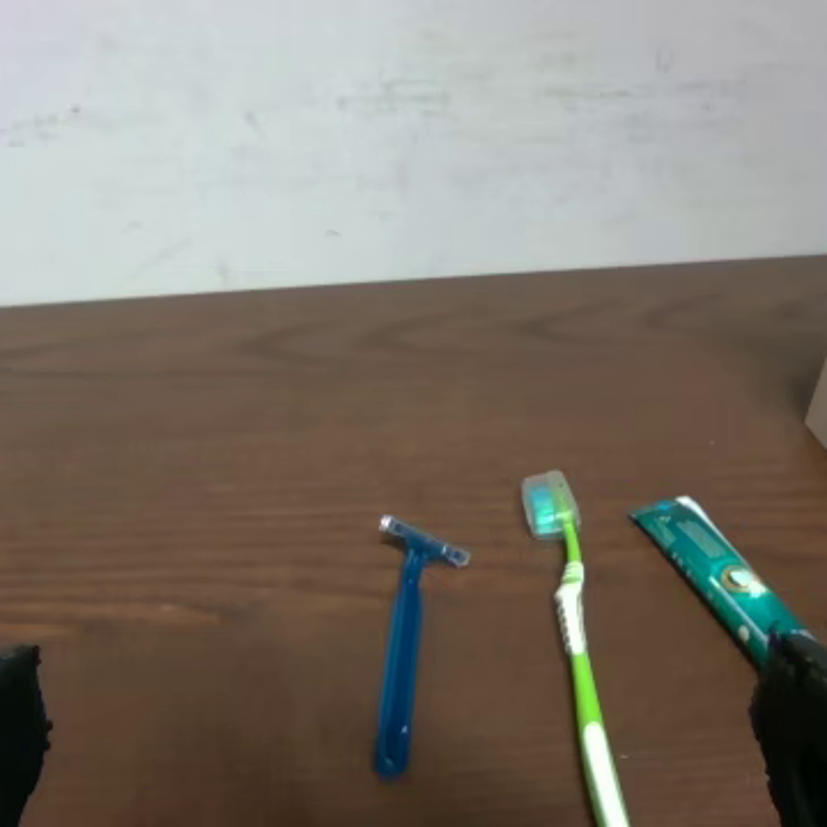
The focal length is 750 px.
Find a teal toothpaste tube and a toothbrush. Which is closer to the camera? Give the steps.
Teal toothpaste tube: at (750, 609), depth ≈ 29.7 cm
Toothbrush: at (550, 506), depth ≈ 35.9 cm
Depths: 29.7 < 35.9
Closer to the camera: teal toothpaste tube
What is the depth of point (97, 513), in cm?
38.4
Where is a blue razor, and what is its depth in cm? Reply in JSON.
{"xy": [428, 550], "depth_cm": 34.9}
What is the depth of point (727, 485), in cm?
38.9
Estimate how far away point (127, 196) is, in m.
0.559
